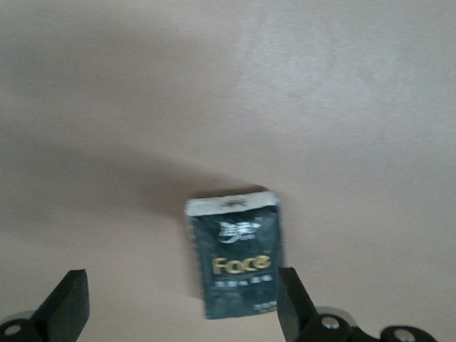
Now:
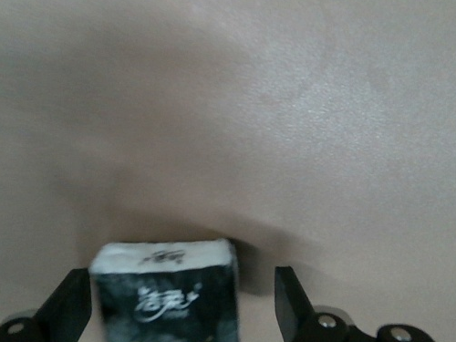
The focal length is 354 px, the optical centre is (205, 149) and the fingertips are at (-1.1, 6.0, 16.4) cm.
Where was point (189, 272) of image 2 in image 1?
[252, 211]
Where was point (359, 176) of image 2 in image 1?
[357, 141]
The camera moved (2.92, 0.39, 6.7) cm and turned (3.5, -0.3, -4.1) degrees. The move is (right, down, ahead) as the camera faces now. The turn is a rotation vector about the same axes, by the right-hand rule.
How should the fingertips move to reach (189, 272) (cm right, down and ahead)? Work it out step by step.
Same point in image 1: (252, 211)
Lens distortion: small
Without the rotation = (252, 211) rotated by (-3.5, 0.3, 4.1) degrees = (249, 237)
Parallax in x = 249 - 189 = 60 px
Pixels from centre = 249 - 205 = 44 px
Depth = (focal length × move right - pixels from centre × move ahead) / parallax = (354 × 2.92 - 44 × 6.7) / 60 = (1033.68 - 294.8) / 60 = 738.88 / 60 = 12.3 cm
Right of the camera = (x - centre x) × depth / focal length = (189 - 205) × 12.3 / 354 = -0.6 cm
Down from the camera = (y - centre y) × depth / focal length = (272 - 149) × 12.3 / 354 = 4.3 cm
From the fingertips = (right, down, depth) - fingertips = (-0.6, 4.3, 12.3) - (-1.1, 6.0, 16.4) = (0.5, -1.7, -4.1) cm
Between the fingers? no
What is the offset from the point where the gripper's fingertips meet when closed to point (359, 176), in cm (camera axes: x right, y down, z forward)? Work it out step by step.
Same point in image 1: (357, 141)
Lens distortion: small
Without the rotation = (357, 141) rotated by (-3.5, 0.3, 4.1) degrees = (359, 174)
Parallax in y = 174 - 176 = -2 px, too small to triangulate
Depth by eye ≈ 14.4 cm
Right of the camera = (x - centre x) × depth / focal length = (359 - 205) × 14.4 / 354 = 6.3 cm
Down from the camera = (y - centre y) × depth / focal length = (176 - 149) × 14.4 / 354 = 1.1 cm
From the fingertips = (right, down, depth) - fingertips = (6.3, 1.1, 14.4) - (-1.1, 6.0, 16.4) = (7.4, -4.9, -2.0) cm
Between the fingers? no
